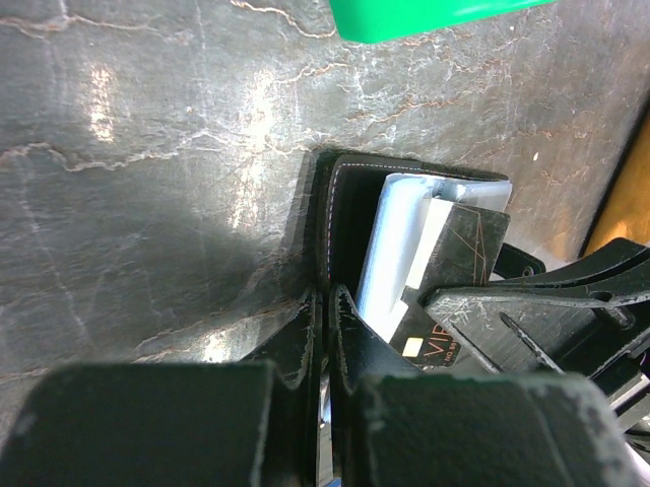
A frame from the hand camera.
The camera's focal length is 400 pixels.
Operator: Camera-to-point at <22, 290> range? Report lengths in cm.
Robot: roughly 8.2 cm
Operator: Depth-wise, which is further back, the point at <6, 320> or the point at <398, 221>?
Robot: the point at <398, 221>
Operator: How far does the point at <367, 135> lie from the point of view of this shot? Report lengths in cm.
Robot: roughly 13.9 cm
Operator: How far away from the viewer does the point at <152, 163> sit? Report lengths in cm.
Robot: roughly 9.0 cm
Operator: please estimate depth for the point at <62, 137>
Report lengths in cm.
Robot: roughly 7.6 cm
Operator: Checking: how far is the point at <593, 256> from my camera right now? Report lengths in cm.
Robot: roughly 21.5 cm
